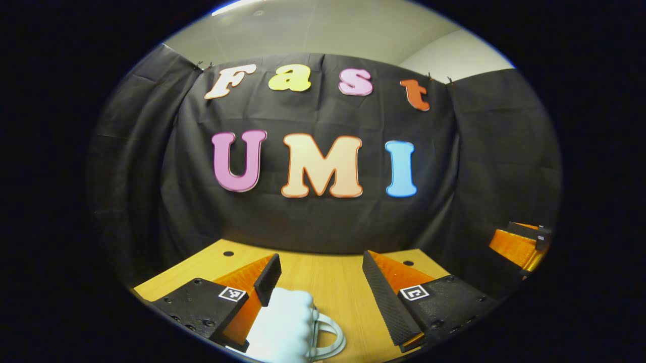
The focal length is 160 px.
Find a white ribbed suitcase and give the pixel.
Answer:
[284, 322]

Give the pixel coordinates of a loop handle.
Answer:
[331, 338]

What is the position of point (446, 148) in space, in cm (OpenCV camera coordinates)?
(62.8, -20.5, 62.4)

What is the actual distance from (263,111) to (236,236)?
2.326 ft

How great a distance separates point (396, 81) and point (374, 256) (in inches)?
38.32

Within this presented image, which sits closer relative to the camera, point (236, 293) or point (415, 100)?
point (236, 293)

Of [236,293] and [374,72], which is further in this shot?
[374,72]

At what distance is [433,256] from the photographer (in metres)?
0.631

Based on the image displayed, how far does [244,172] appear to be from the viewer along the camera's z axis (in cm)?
65.7

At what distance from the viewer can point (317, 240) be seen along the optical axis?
0.699 m

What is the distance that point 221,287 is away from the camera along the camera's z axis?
6.3 centimetres

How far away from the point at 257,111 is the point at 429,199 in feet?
3.134

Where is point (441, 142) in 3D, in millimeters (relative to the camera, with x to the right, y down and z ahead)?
(597, -240, 622)

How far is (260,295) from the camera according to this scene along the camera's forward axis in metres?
0.075

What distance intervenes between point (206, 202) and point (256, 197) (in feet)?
1.043

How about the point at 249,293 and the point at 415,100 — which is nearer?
the point at 249,293

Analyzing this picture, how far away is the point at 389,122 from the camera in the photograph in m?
0.668

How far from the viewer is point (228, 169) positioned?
0.646 meters

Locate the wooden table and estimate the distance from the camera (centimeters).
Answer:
[333, 282], 48.2 centimeters

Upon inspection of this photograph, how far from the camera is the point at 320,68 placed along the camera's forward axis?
64.1 centimetres
